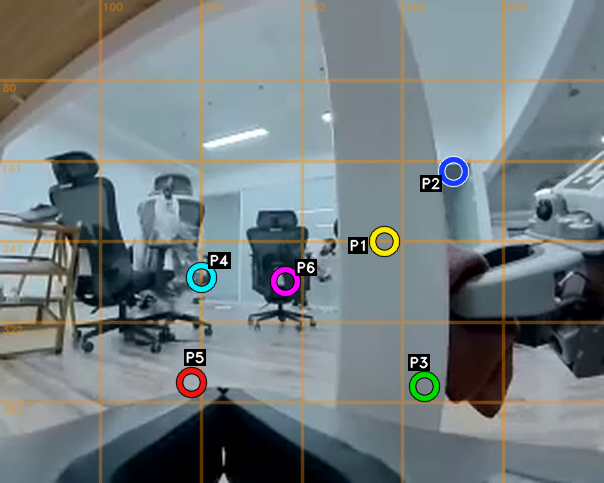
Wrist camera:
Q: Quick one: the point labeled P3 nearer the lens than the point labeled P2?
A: Yes
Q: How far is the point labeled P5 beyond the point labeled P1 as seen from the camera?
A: Approximately 0.90 m
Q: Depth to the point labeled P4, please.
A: Approximately 2.08 m
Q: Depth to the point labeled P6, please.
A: Approximately 2.56 m
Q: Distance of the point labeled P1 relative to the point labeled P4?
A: Approximately 2.09 m
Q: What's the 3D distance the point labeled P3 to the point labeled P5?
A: Approximately 1.14 m
